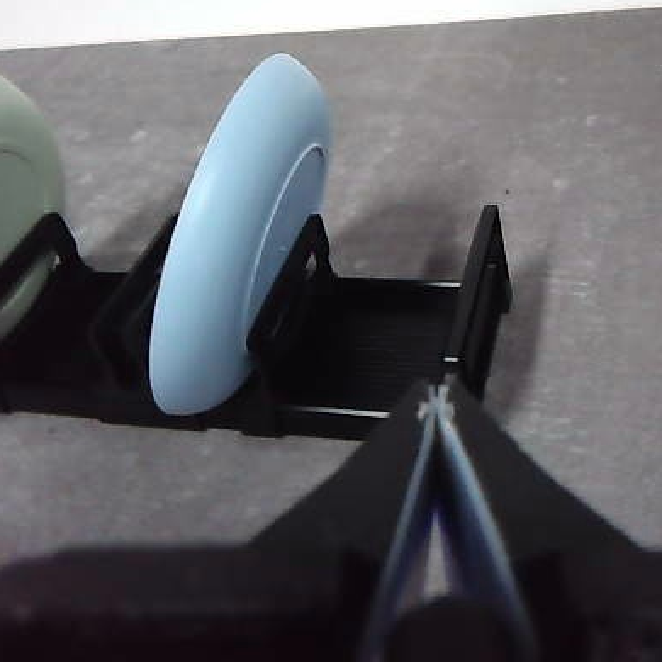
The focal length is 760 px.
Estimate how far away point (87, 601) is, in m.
0.053
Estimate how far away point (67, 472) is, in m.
0.443
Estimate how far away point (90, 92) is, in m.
0.809
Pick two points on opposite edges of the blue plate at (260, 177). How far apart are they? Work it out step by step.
True size: about 18.1 cm
Opposite edges: (164, 409), (307, 70)
Size in pixels = sqrt((307 - 164)^2 + (409 - 70)^2) = 368 px
